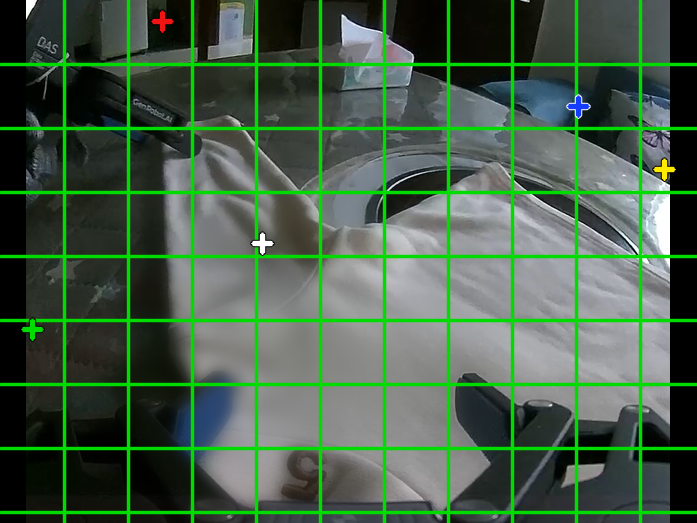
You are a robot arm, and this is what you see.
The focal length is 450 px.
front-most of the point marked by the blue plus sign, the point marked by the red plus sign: The point marked by the blue plus sign.
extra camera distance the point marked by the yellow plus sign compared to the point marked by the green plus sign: 98.2 cm.
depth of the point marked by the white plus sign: 26.6 cm.
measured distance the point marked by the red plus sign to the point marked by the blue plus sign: 418.4 cm.
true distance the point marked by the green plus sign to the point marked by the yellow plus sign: 159.2 cm.
